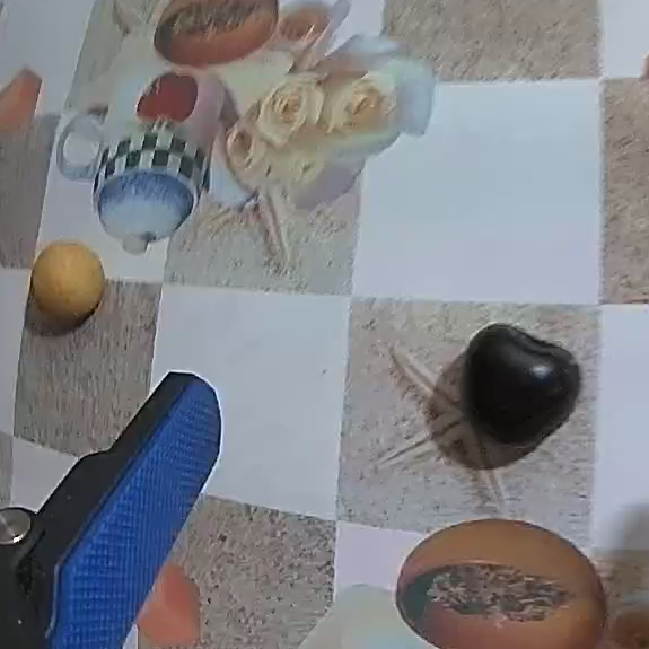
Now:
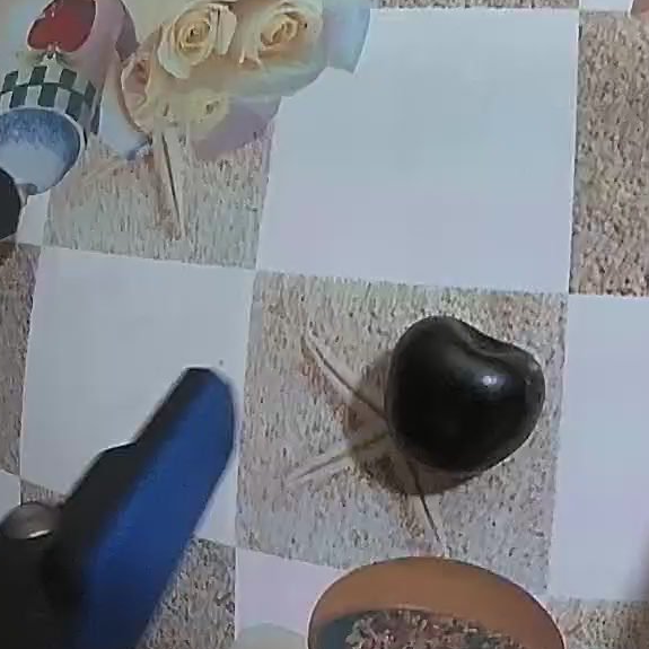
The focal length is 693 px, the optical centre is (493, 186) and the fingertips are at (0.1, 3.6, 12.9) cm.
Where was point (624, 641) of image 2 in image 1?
out of view
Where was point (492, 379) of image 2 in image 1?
[542, 369]
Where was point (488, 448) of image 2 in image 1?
[539, 427]
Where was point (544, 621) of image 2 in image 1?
[588, 569]
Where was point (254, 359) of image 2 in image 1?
[352, 368]
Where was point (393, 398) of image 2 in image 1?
[465, 392]
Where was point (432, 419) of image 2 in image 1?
[496, 406]
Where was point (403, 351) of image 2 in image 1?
[473, 354]
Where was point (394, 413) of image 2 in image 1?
[467, 404]
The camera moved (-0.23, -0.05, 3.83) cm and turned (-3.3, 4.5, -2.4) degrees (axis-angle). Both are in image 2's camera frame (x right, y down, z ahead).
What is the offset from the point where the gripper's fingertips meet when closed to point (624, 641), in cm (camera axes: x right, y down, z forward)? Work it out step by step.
Match in image 1: out of view, so can't triangulate
Depth by eye ≈ 11.3 cm
Right of the camera ≈ 2.6 cm
Down from the camera ≈ 8.9 cm
From the fingertips = (right, down, depth) - fingertips = (2.6, 8.9, 11.3) - (0.1, 3.6, 12.9) = (2.5, 5.3, -1.6) cm
If I closed now, would that point be between the fingertips? no
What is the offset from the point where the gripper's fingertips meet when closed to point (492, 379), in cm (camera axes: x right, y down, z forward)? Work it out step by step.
Match in image 1: (542, 369)
Lens distortion: small
With the camera's turn undone = (542, 369) rotated by (3.3, -4.5, 2.4) degrees = (480, 327)
Shift in y = 327 - 379 = -52 px
Pixels from centre = 327 - 186 = 141 px
Depth = (focal length × move down - pixels from centre × move ahead) / shift = (693 × (-0.05) - 141 × 3.83) / (-52) = (-34.65 - 540.03) / (-52) = -574.68 / (-52) = 11.1 cm
Right of the camera = (x - centre x) × depth / focal length = (492 - 493) × 11.1 / 693 = 0.0 cm
Down from the camera = (y - centre y) × depth / focal length = (379 - 186) × 11.1 / 693 = 3.1 cm
From the fingertips = (right, down, depth) - fingertips = (0.0, 3.1, 11.1) - (0.1, 3.6, 12.9) = (-0.1, -0.5, -1.8) cm
If I closed now, would that point be between the fingertips? yes
